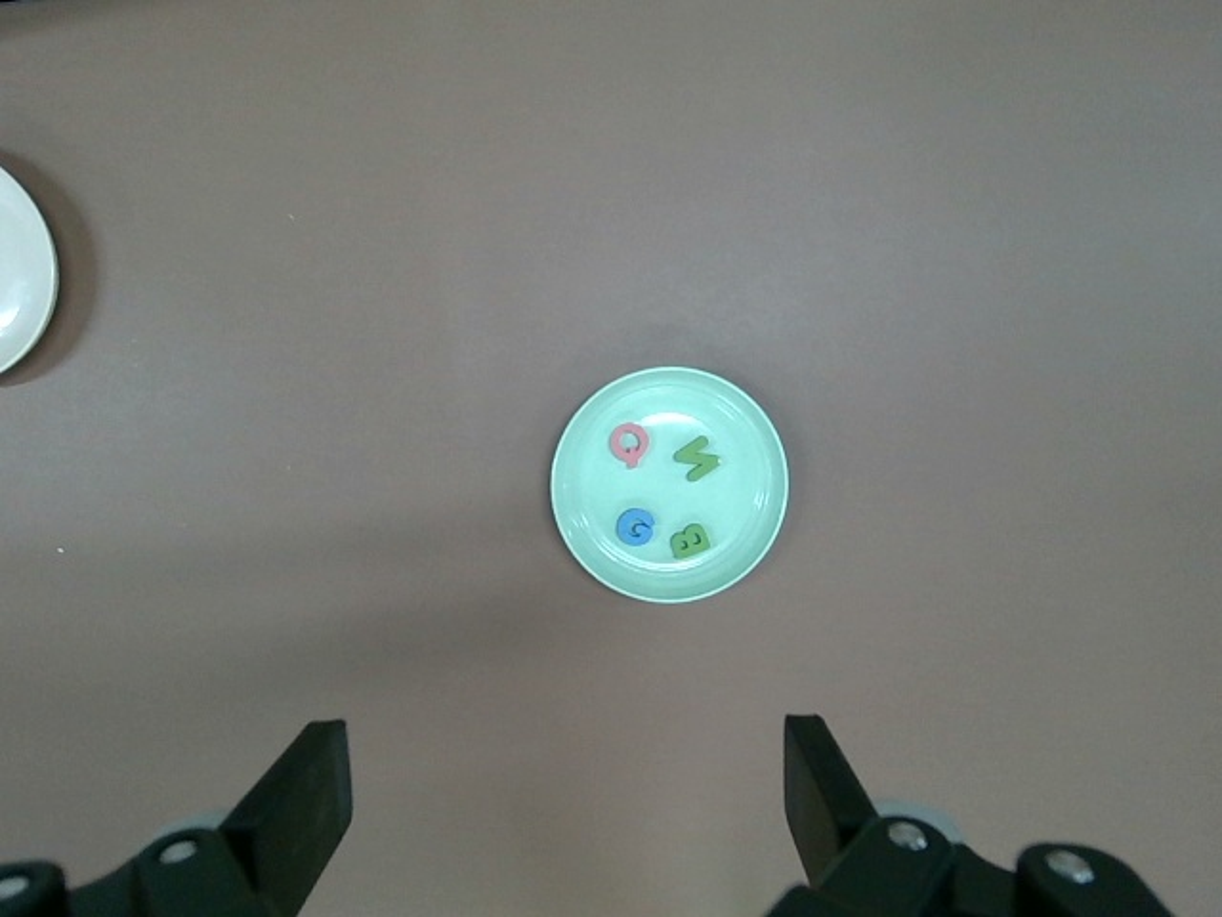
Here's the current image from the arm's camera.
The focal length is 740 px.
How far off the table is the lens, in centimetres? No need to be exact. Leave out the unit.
63
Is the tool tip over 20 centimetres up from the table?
Yes
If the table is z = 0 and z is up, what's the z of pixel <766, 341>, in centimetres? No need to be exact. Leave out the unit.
0
